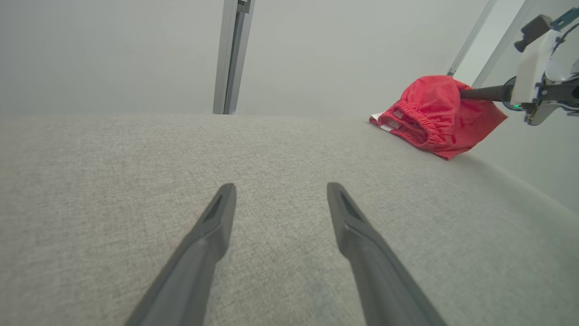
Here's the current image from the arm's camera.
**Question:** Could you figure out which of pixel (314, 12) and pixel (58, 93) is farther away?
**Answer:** pixel (314, 12)

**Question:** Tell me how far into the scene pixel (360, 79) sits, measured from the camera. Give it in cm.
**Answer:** 78.7

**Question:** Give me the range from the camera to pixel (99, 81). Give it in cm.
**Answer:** 41.4

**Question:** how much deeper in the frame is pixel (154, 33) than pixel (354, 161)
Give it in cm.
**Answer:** 15.2

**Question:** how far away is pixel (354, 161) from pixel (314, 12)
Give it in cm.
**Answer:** 47.5

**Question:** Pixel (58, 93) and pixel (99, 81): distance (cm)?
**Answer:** 7.0

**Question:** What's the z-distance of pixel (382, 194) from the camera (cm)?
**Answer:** 22.2

